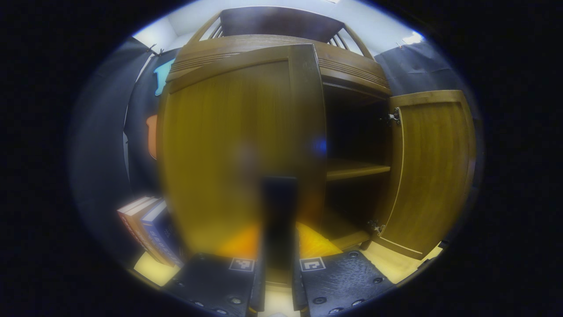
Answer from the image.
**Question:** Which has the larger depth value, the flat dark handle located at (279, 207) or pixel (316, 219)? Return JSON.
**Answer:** {"value": "pixel (316, 219)"}

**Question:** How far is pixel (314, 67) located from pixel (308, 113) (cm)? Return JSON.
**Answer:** {"value_cm": 6.5}

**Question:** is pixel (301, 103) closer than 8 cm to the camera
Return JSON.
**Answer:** {"value": false}

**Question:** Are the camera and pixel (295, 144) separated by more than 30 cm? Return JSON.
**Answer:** {"value": false}

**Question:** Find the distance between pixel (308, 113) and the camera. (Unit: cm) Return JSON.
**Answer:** {"value_cm": 12.9}

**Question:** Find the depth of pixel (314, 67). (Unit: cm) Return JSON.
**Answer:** {"value_cm": 12.0}

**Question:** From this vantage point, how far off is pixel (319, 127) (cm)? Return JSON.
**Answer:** {"value_cm": 12.8}

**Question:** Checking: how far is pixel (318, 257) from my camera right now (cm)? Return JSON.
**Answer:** {"value_cm": 6.2}

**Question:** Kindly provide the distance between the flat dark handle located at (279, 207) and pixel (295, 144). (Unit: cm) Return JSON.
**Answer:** {"value_cm": 6.9}

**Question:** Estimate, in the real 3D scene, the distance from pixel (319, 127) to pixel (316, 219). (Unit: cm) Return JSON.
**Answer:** {"value_cm": 11.2}

